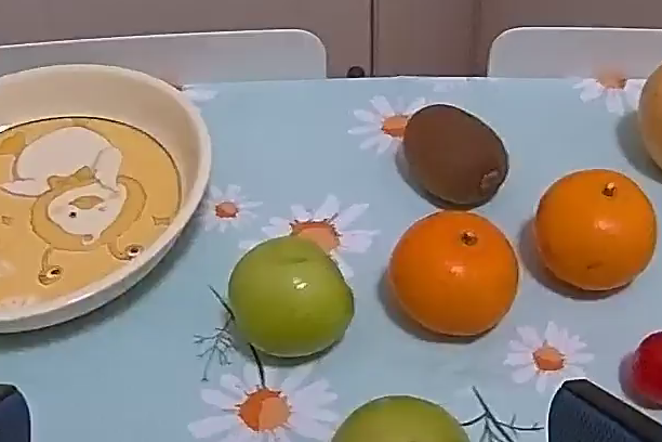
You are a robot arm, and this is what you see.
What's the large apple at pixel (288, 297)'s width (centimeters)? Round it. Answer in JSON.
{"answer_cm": 5}
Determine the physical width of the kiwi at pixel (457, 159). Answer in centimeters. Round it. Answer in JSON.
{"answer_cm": 6}
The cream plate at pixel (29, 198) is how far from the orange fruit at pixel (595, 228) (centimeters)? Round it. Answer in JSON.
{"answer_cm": 29}
